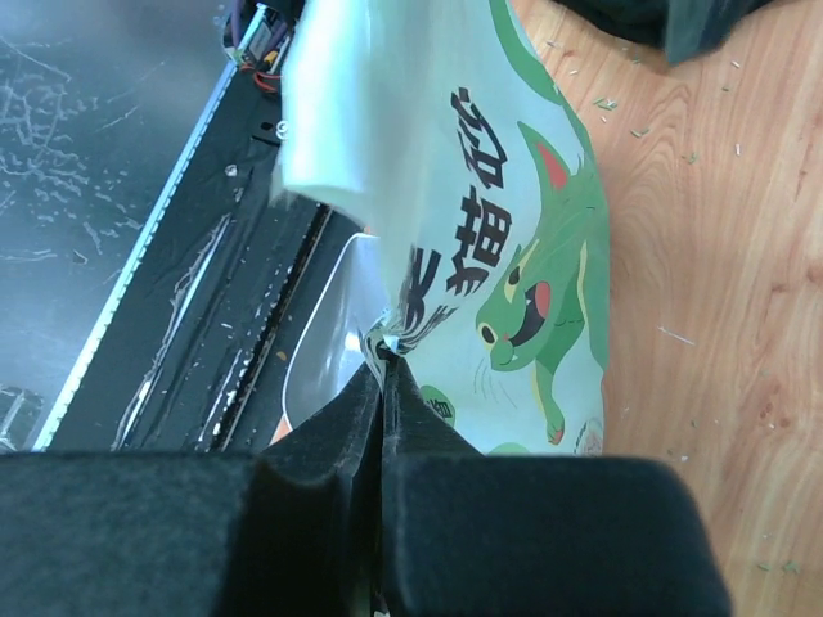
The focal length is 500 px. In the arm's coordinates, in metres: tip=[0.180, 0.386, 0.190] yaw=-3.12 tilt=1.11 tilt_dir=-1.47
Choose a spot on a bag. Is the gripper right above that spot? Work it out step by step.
Bag: pixel (432, 127)
Spot straight below the gripper: (385, 370)
Error right in the image ~ 0.019 m
Error up in the image ~ 0.051 m
Image right, in the arm's axes = (cos(yaw), sin(yaw)) = (cos(-3.12), sin(-3.12)) = (-1.000, -0.022)
Image up, in the arm's axes = (-sin(yaw), cos(yaw)) = (0.022, -1.000)
Move = error right * image right + error up * image up = 0.019 * (-1.000, -0.022) + 0.051 * (0.022, -1.000) = (-0.018, -0.051) m
Target = tip + move = (0.180, 0.386) + (-0.018, -0.051) = (0.162, 0.335) m
Distance to move = sqrt((-0.018)**2 + (-0.051)**2) = 0.054 m
Lined up (within 0.02 m)? 0.054 >= 0.02, so no
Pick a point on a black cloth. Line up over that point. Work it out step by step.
Black cloth: pixel (678, 31)
Spot straight below the gripper: (385, 370)
Error right in the image ~ 0.156 m
Error up in the image ~ 0.222 m
Image right, in the arm's axes = (cos(yaw), sin(yaw)) = (cos(-3.12), sin(-3.12)) = (-1.000, -0.022)
Image up, in the arm's axes = (-sin(yaw), cos(yaw)) = (0.022, -1.000)
Move = error right * image right + error up * image up = 0.156 * (-1.000, -0.022) + 0.222 * (0.022, -1.000) = (-0.151, -0.225) m
Target = tip + move = (0.180, 0.386) + (-0.151, -0.225) = (0.029, 0.161) m
Distance to move = sqrt((-0.151)**2 + (-0.225)**2) = 0.271 m
Lined up before the move (within 0.02 m)? 0.271 >= 0.02, so no
